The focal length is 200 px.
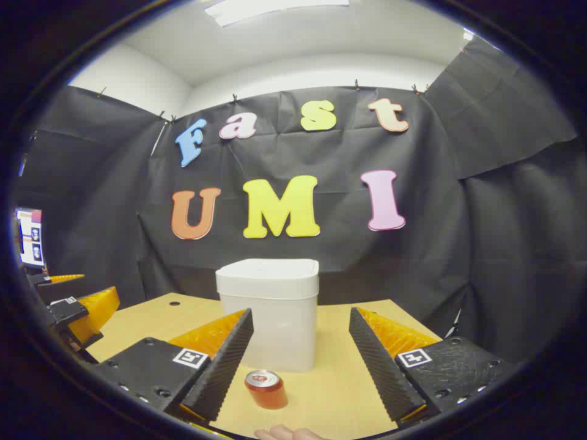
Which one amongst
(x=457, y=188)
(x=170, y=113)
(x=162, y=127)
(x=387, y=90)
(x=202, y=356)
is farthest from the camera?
(x=170, y=113)

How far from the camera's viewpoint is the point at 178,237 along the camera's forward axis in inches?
37.12

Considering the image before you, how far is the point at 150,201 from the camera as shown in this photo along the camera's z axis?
0.977 metres

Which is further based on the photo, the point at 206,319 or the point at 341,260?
the point at 341,260

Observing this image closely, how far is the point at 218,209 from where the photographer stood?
951mm

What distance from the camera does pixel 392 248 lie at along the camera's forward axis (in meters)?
0.768

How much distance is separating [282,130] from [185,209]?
0.723 meters

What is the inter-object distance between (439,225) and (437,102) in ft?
2.596

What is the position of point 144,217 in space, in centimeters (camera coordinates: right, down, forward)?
(-92.9, -2.6, 95.0)

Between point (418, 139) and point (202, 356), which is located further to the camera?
point (418, 139)

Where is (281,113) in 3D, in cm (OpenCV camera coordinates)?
(-7.7, -69.9, 97.6)

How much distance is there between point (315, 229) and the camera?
85.9cm

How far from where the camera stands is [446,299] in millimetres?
645

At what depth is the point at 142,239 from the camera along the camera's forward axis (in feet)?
3.009

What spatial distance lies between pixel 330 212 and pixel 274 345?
66.0 cm

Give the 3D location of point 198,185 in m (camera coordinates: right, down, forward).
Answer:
(-0.534, -0.222, 0.986)

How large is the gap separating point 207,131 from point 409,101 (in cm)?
125.6

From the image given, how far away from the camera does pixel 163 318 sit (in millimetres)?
545

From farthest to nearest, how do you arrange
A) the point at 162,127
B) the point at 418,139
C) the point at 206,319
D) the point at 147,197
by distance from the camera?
1. the point at 162,127
2. the point at 147,197
3. the point at 418,139
4. the point at 206,319

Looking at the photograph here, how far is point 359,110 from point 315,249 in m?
0.877

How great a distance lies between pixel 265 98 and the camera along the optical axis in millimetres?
1023

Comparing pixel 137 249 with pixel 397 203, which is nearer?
pixel 397 203

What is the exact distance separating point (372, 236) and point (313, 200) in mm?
318
